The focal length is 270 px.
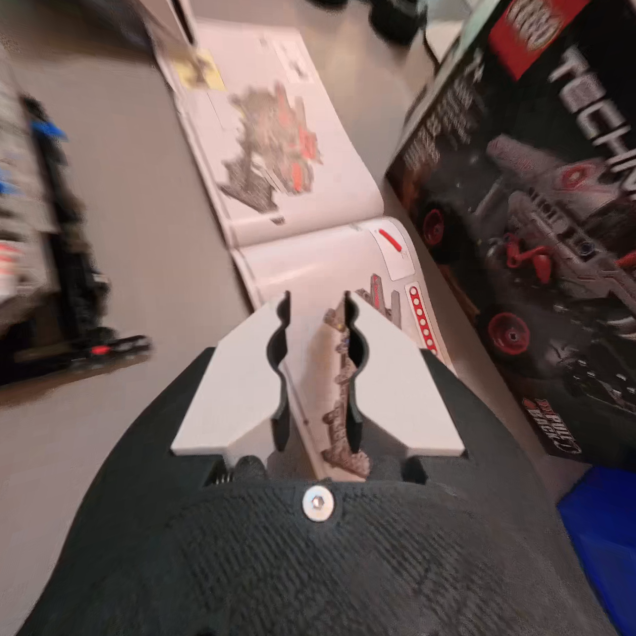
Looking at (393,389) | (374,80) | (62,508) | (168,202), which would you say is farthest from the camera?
(374,80)

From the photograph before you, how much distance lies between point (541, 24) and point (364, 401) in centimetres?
18.4

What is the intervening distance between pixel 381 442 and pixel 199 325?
0.132m

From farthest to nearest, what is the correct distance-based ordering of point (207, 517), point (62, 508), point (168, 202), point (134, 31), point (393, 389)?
point (134, 31)
point (168, 202)
point (62, 508)
point (393, 389)
point (207, 517)

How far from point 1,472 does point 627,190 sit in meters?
0.310

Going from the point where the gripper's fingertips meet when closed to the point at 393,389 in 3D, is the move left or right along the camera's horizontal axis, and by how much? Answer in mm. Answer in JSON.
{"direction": "right", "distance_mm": 22}

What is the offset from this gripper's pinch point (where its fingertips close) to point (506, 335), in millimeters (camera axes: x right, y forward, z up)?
(138, 42, -27)

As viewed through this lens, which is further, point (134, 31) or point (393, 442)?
point (134, 31)

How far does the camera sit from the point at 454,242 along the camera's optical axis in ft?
0.660

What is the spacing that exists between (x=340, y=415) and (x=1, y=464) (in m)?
0.169

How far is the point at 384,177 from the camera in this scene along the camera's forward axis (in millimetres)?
234

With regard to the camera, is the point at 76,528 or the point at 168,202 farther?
the point at 168,202

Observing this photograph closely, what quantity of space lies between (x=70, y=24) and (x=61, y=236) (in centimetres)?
18.2

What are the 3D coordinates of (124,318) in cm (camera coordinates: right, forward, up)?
(-11.0, 15.2, 0.0)

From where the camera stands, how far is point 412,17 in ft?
0.872

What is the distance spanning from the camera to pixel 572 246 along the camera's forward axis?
14.2 cm

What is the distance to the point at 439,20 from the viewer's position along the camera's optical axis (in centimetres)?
32.1

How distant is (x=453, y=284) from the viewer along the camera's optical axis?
218 mm

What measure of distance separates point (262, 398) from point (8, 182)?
119 millimetres

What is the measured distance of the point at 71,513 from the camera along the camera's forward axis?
4.96 inches

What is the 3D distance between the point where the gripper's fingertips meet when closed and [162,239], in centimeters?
10.6

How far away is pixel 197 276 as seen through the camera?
169mm

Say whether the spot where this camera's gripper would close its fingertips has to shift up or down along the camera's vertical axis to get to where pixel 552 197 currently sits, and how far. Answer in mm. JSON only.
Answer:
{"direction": "up", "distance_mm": 49}

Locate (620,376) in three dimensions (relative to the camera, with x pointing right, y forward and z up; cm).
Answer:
(16.6, 14.6, -3.2)

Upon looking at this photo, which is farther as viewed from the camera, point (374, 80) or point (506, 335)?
point (374, 80)

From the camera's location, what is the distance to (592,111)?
11.7 cm

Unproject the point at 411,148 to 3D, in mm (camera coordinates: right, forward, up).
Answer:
(70, 201, 128)
